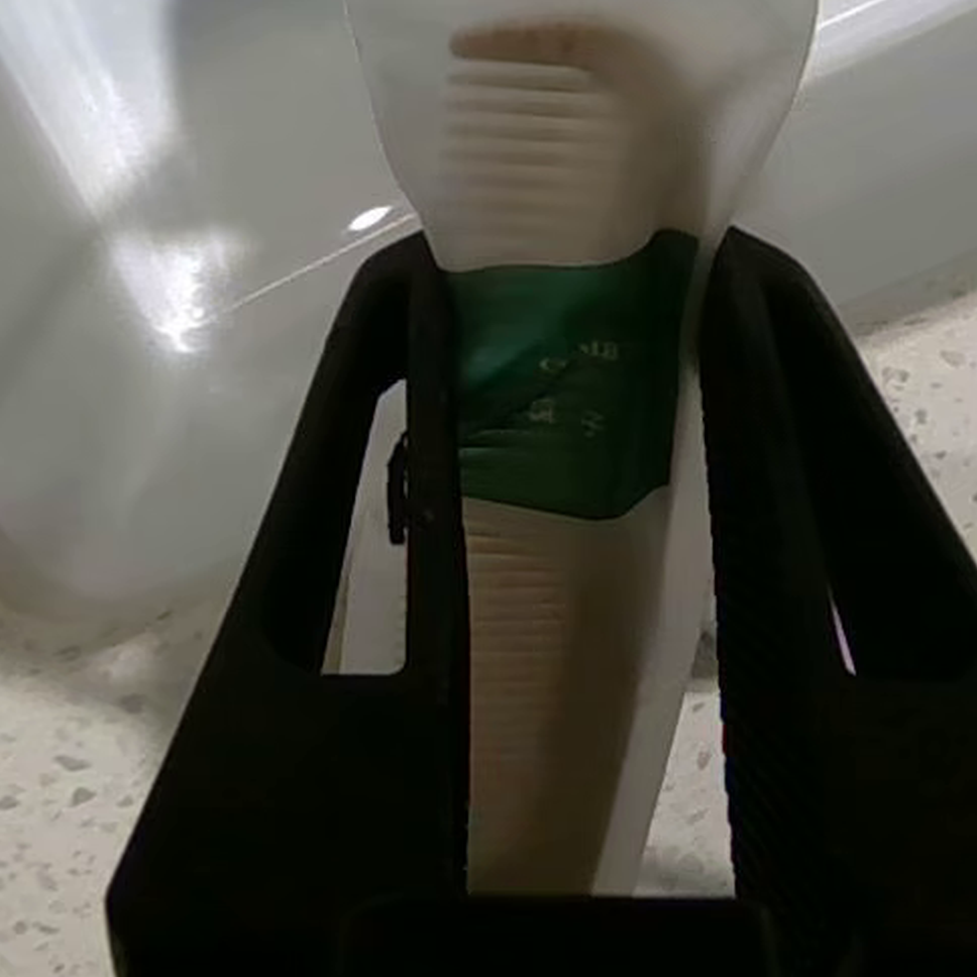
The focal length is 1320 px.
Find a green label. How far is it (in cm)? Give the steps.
Position in the image: (572, 328)
Edge pixels: (573, 267), (585, 517)
Span in pixels = sqrt((585 - 573)^2 + (517 - 267)^2) = 250 px
Physical span ≈ 2.4 cm
Depth = focal length * physical span / span in pixels = 1320 * 2.4 / 250 = 12.7 cm
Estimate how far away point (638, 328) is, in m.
0.125
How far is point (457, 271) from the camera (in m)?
0.124
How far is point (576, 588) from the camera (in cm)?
12.8
